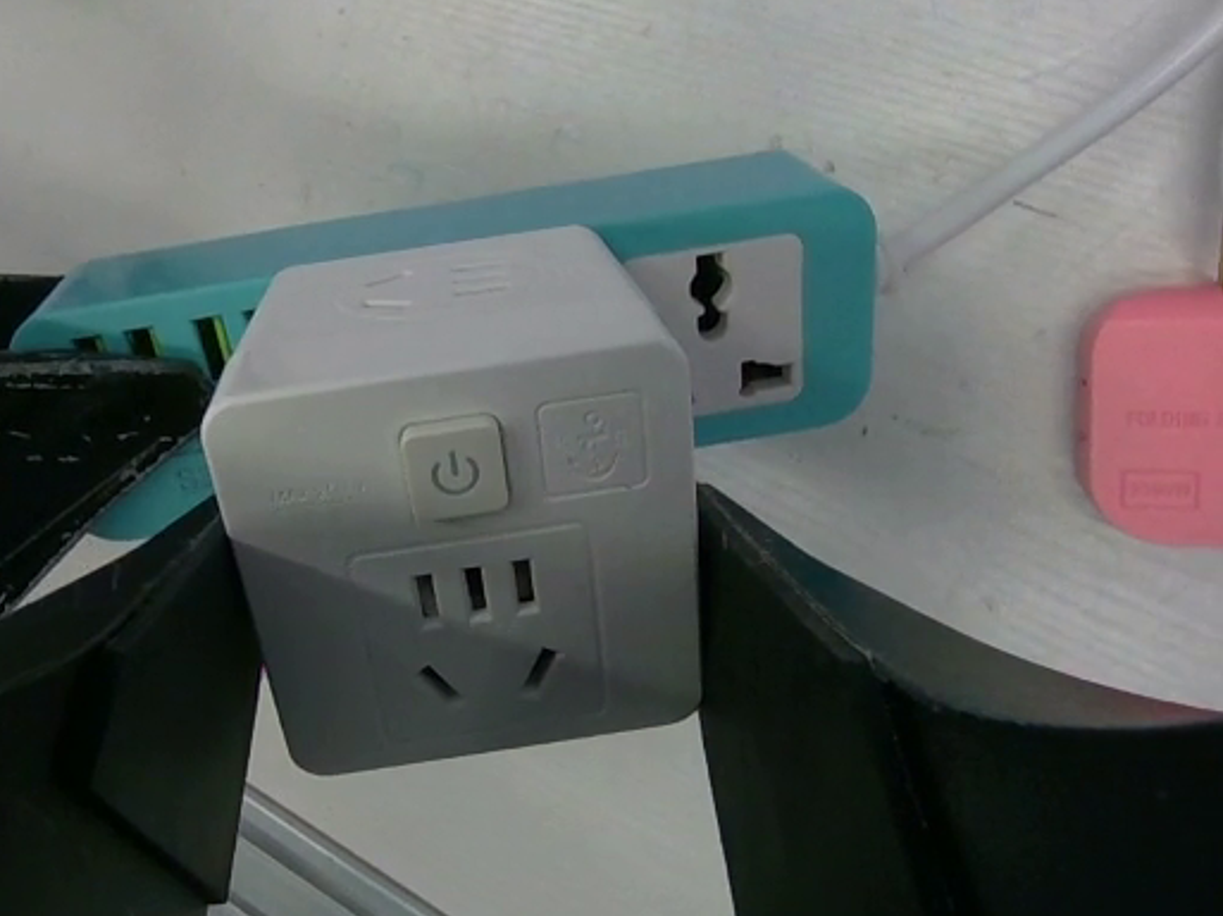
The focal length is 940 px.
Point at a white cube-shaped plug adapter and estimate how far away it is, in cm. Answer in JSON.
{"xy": [451, 425], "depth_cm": 10.9}
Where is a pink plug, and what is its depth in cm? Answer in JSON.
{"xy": [1155, 359], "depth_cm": 20.4}
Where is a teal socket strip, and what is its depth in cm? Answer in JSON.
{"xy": [187, 299], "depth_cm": 16.2}
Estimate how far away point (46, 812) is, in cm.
7.0
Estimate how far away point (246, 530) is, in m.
0.11
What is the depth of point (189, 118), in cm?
31.2
